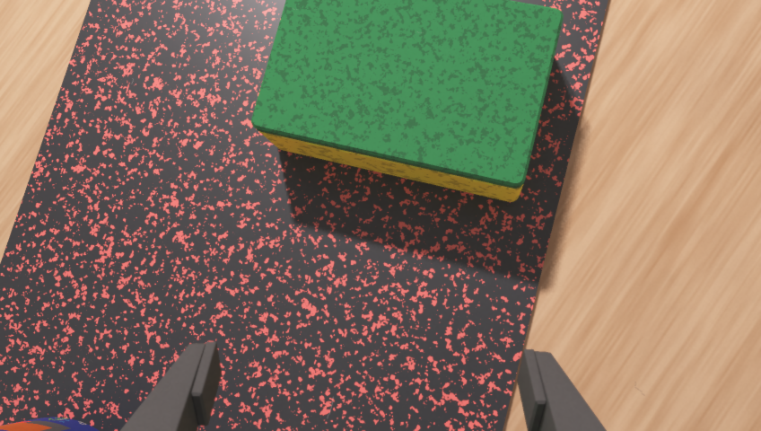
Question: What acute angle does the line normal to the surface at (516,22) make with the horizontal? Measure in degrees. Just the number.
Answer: 90

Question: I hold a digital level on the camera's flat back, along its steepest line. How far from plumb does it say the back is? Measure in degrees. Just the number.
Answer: 78

